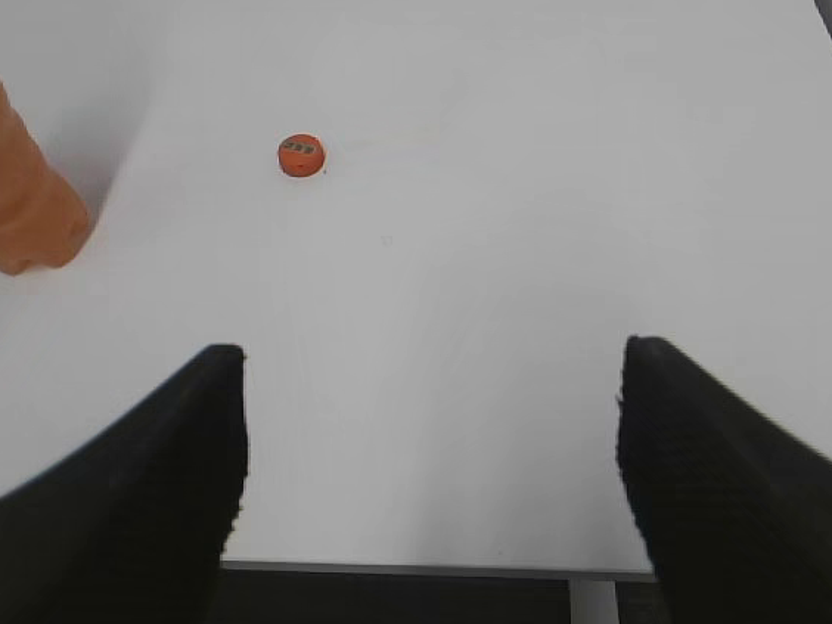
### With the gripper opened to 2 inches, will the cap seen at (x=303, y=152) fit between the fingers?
Yes

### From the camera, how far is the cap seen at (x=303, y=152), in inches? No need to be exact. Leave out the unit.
19

